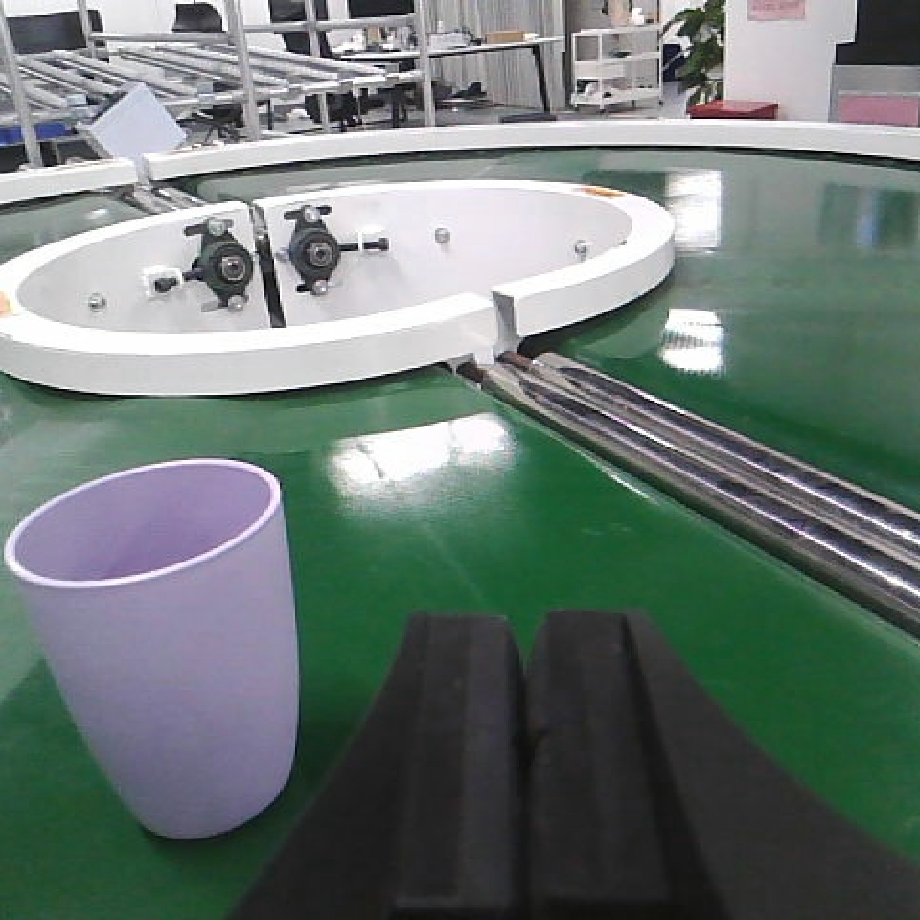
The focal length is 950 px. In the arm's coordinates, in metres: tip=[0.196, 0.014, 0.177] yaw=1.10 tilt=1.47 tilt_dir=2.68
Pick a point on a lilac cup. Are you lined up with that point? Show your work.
Lilac cup: pixel (161, 639)
Spot straight below the gripper: (518, 667)
Error right in the image ~ -0.105 m
Error up in the image ~ 0.120 m
Image right, in the arm's axes = (cos(yaw), sin(yaw)) = (cos(1.10), sin(1.10)) = (0.454, 0.891)
Image up, in the arm's axes = (-sin(yaw), cos(yaw)) = (-0.891, 0.454)
Move = error right * image right + error up * image up = -0.105 * (0.454, 0.891) + 0.120 * (-0.891, 0.454) = (-0.155, -0.039) m
Goal = tip + move = (0.196, 0.014) + (-0.155, -0.039) = (0.041, -0.025) m
Distance to move = sqrt((-0.155)**2 + (-0.039)**2) = 0.160 m
Lined up (within 0.02 m)? 0.160 >= 0.02, so no
